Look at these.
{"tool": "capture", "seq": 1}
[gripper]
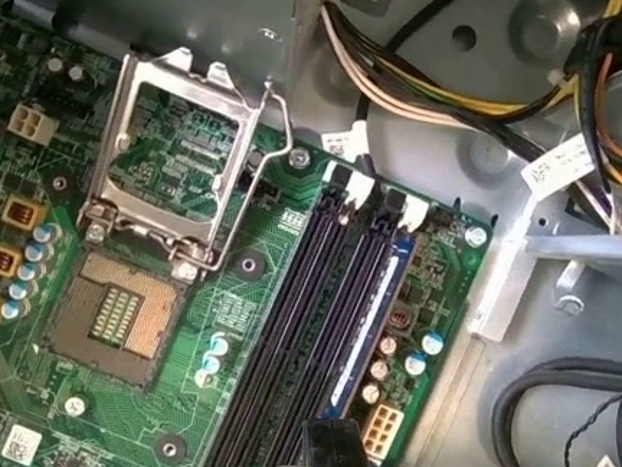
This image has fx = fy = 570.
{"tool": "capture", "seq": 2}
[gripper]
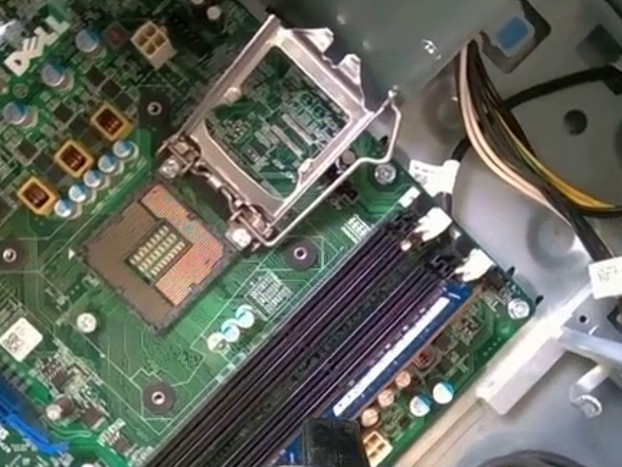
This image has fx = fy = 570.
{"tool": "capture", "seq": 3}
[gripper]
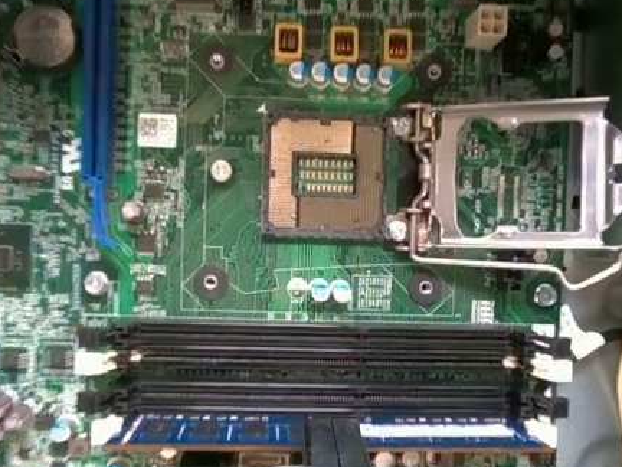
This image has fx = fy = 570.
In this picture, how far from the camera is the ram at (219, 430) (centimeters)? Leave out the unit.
18.0

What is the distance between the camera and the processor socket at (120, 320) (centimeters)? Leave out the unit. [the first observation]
20.6

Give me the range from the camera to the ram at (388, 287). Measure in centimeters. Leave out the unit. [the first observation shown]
19.6

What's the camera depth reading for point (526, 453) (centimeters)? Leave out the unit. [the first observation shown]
23.3

